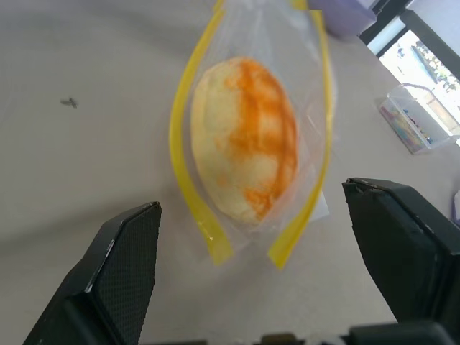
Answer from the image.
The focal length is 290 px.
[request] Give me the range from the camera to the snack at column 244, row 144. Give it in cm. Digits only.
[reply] 14.0
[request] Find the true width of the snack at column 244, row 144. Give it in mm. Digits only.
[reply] 58
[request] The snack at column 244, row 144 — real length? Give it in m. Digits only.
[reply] 0.091
